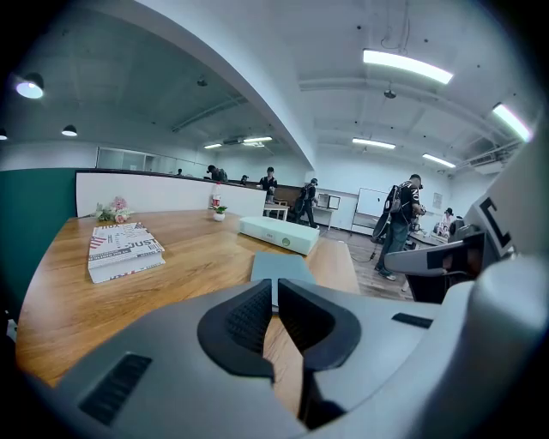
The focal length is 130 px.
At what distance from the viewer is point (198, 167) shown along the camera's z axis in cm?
525.5

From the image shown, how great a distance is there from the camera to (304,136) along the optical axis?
2.846 m

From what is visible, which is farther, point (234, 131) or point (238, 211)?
point (234, 131)

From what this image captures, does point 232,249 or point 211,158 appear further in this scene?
point 211,158

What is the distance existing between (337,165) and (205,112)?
465.7 centimetres

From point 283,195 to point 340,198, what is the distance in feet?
7.035

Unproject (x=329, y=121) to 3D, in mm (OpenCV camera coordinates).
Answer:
(1637, -2786, 3113)

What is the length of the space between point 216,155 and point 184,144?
153.7cm

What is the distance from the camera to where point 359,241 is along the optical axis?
343.4 cm

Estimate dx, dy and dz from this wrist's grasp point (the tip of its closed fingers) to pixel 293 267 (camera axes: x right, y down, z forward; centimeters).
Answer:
(4.6, 8.1, 22.1)

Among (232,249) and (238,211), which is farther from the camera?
(238,211)

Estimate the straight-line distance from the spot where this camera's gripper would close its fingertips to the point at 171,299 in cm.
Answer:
19.7

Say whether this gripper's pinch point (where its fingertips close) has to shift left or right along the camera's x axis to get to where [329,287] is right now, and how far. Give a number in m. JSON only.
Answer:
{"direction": "right", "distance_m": 0.122}

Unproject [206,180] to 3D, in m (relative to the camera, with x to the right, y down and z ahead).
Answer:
(-0.501, -0.271, 0.888)

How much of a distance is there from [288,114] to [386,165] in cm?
386.7

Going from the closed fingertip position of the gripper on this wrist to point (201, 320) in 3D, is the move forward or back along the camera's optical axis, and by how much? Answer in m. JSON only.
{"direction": "back", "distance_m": 0.062}

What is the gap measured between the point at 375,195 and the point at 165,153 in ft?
25.745

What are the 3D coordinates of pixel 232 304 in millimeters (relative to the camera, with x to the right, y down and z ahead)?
(-24, 52, 66)

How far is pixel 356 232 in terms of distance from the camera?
161.71 inches

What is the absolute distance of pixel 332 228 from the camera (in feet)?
14.596

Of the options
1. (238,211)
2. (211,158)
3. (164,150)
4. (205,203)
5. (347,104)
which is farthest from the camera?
(211,158)

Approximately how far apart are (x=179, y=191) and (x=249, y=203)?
0.780 metres

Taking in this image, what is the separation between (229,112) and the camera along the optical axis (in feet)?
10.323

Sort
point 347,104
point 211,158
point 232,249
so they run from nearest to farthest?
point 232,249 → point 347,104 → point 211,158

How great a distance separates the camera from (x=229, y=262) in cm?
31.3

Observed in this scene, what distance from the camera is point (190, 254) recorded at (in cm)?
30.5

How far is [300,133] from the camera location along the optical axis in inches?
102.40
